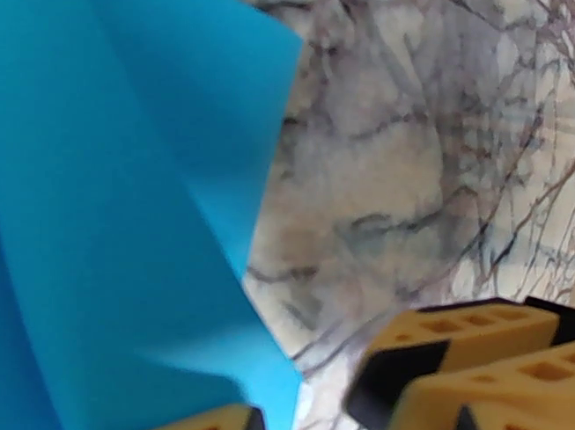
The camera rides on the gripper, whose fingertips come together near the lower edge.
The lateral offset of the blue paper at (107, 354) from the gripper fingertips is 32 millimeters to the left.
